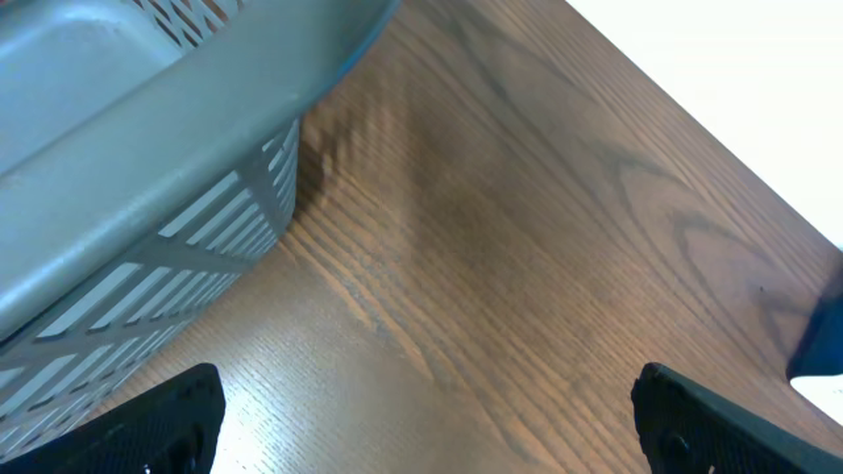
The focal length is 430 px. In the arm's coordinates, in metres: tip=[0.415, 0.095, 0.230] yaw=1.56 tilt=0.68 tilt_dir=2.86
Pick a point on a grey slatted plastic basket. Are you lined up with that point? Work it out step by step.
Grey slatted plastic basket: pixel (150, 124)
Where the gripper would land if lowered vertically: (357, 341)
Error right in the image ≈ -0.056 m
Error up in the image ≈ 0.050 m
Image right, in the arm's axes = (cos(yaw), sin(yaw)) = (cos(1.56), sin(1.56)) = (0.011, 1.000)
Image up, in the arm's axes = (-sin(yaw), cos(yaw)) = (-1.000, 0.011)
Move = error right × image right + error up × image up = -0.056 × (0.011, 1.000) + 0.050 × (-1.000, 0.011) = (-0.051, -0.055) m
Target = tip + move = (0.415, 0.095) + (-0.051, -0.055) = (0.364, 0.040) m
Length of the move = √((-0.051)² + (-0.055)²) = 0.075 m
Lined up (within 0.02 m)? 0.075 ≥ 0.02, so no
